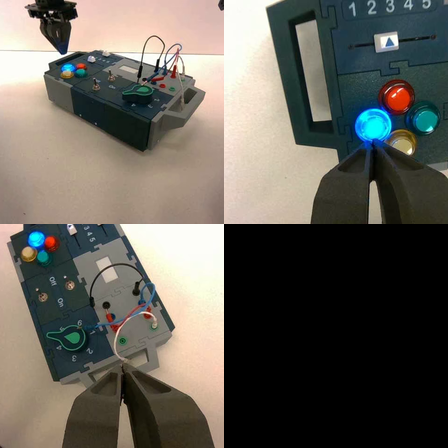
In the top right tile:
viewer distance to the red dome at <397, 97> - 0.17 m
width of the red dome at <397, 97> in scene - 0.03 m
